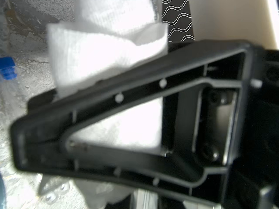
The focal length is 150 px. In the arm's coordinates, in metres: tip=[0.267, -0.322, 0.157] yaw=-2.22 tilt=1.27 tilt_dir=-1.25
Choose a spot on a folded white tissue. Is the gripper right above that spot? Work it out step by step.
Folded white tissue: at (108, 49)
Where the gripper would land: (29, 162)
Gap right in the image ≈ -0.059 m, ignoring height (the point only appears right of the landing spot because of the viewpoint)
Gap up in the image ≈ 0.042 m
Image right, in the arm's axes = (cos(yaw), sin(yaw)) = (cos(-2.22), sin(-2.22)) = (-0.605, -0.797)
Image up, in the arm's axes = (-sin(yaw), cos(yaw)) = (0.797, -0.605)
Move = gap right × image right + gap up × image up = -0.059 × (-0.605, -0.797) + 0.042 × (0.797, -0.605) = (0.069, 0.022) m
Target = tip + move = (0.267, -0.322) + (0.069, 0.022) = (0.336, -0.300) m
Distance to move = √(0.069² + 0.022²) = 0.072 m
Lined up (within 0.02 m)? 0.072 ≥ 0.02, so no
